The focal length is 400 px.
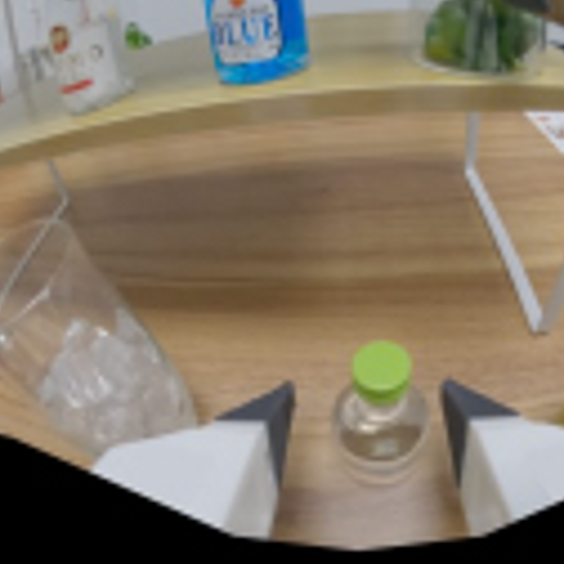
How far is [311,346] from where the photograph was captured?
9.51 inches

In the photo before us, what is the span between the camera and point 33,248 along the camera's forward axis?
0.14 metres

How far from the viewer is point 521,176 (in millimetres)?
318

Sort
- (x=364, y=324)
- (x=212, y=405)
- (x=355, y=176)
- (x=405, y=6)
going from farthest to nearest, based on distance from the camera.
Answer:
(x=405, y=6)
(x=355, y=176)
(x=364, y=324)
(x=212, y=405)

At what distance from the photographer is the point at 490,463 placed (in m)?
0.08

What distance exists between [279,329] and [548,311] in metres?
0.17

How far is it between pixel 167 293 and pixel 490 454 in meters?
0.26

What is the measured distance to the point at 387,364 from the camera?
0.347ft

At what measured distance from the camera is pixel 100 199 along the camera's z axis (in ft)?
1.42

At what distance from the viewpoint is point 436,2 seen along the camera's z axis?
102 mm

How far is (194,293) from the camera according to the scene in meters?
0.29

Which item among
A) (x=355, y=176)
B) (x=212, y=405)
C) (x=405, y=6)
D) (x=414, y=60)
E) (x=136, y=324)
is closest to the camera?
(x=414, y=60)

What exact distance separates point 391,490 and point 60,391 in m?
0.15

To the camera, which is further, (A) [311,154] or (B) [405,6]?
(B) [405,6]

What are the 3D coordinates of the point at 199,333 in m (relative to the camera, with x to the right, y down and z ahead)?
(-0.057, 0.037, 0.265)

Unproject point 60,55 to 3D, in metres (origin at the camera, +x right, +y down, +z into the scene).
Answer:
(-0.107, -0.091, 0.133)

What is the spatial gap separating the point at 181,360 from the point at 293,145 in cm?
29.4

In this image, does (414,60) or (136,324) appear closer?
(414,60)

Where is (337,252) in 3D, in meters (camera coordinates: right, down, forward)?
(0.042, -0.022, 0.295)

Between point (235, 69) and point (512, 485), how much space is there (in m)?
0.16

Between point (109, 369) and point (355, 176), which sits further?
point (355, 176)

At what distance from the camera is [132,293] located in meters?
0.30

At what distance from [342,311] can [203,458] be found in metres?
0.18
